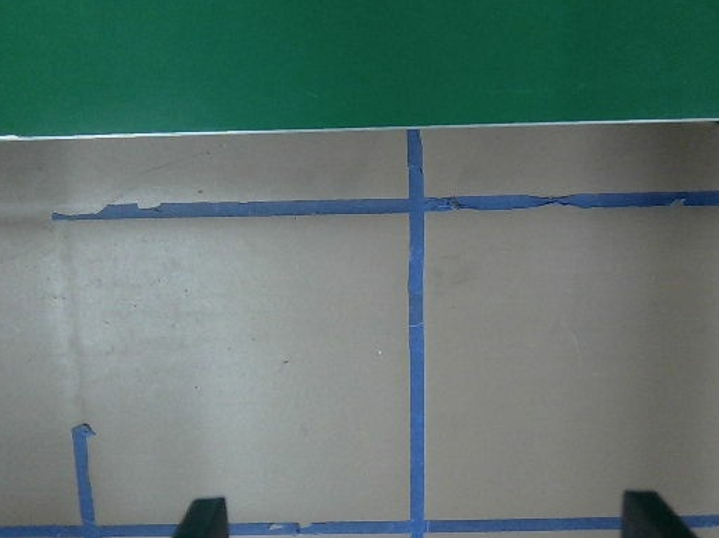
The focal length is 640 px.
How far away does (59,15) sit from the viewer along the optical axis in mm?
363

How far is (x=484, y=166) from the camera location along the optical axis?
1.435ft

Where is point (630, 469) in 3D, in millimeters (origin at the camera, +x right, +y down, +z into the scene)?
(201, 149, 470)

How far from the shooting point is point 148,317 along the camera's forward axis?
0.462m

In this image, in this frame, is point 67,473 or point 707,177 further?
point 67,473

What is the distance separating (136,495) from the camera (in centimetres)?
48.6

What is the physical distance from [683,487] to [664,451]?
1.32 inches

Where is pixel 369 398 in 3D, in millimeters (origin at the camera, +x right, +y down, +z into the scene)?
(7, 94, 467)

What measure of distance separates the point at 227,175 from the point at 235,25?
112 mm

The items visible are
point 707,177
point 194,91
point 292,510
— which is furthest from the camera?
point 292,510

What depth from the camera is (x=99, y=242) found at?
0.455m

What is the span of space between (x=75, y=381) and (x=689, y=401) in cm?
44.6

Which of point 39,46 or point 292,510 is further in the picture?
point 292,510

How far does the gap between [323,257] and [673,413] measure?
10.98 inches

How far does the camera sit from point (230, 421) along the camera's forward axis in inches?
18.65

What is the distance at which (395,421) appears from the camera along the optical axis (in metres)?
0.470

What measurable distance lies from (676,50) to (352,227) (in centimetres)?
22.4

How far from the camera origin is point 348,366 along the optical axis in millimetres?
464

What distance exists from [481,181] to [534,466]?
0.702 feet

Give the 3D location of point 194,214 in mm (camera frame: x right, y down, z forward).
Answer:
(-115, -38, 449)

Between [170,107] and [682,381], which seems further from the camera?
[682,381]

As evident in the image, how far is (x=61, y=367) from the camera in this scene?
471 mm

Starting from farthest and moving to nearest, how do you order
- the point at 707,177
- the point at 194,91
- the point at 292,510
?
the point at 292,510, the point at 707,177, the point at 194,91
